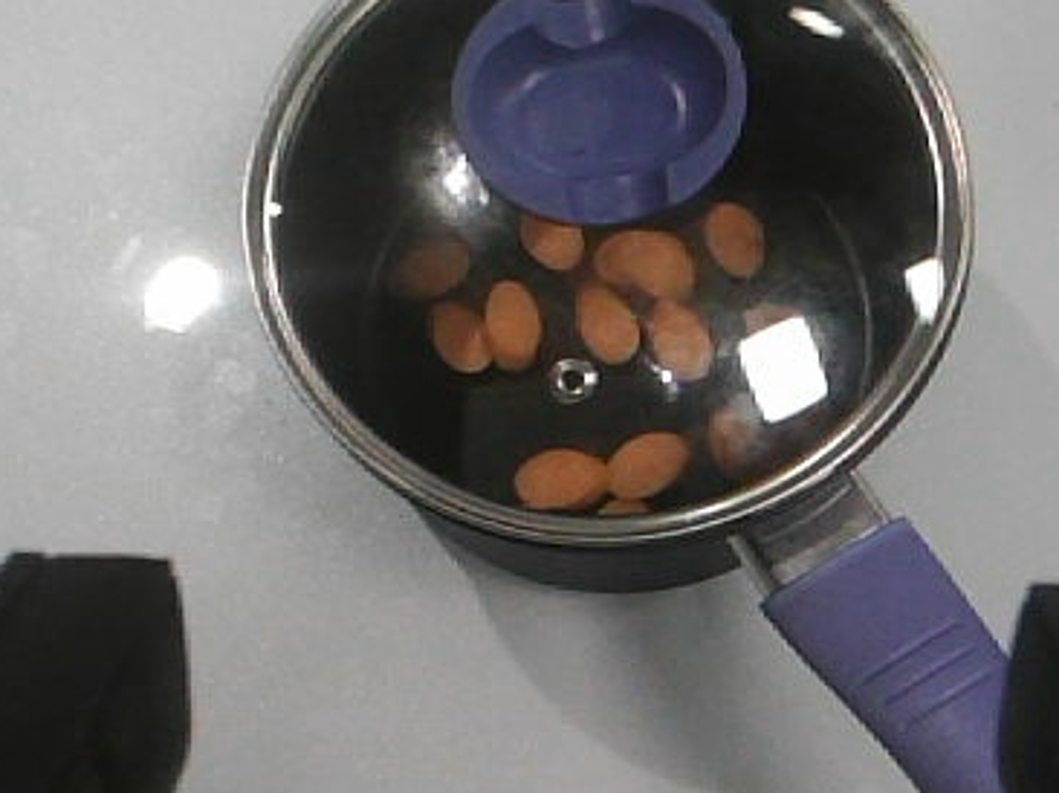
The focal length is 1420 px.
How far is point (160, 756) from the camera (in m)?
0.102
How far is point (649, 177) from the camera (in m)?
0.292
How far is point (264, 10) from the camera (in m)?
0.472
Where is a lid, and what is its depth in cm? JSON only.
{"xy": [606, 218], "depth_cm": 28.9}
